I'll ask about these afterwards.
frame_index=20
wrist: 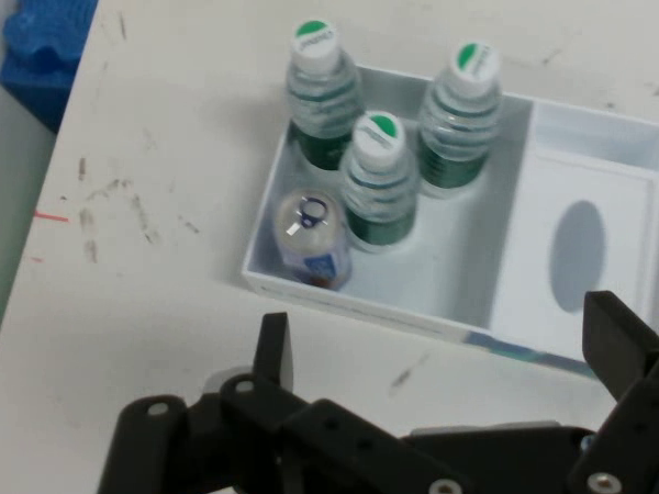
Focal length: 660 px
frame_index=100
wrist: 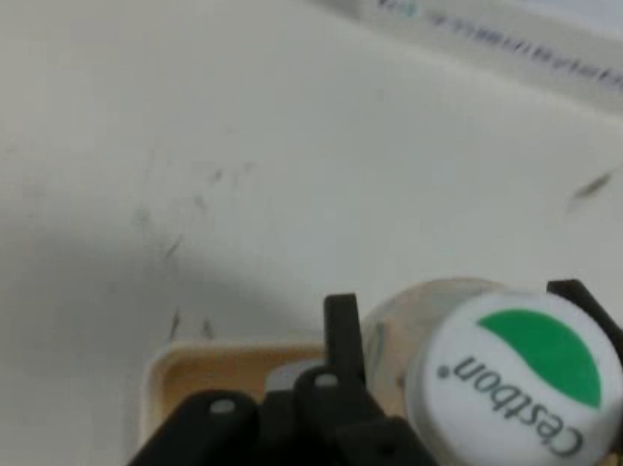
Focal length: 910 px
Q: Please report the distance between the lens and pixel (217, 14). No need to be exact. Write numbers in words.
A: four hundred seventy-five millimetres
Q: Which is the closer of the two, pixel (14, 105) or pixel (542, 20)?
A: pixel (542, 20)
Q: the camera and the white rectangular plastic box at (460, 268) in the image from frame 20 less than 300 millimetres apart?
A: no
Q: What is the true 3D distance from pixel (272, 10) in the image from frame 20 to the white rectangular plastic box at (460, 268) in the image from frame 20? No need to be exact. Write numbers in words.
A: three hundred twenty-two millimetres
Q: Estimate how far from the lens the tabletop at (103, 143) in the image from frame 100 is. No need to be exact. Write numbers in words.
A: four hundred sixty-six millimetres
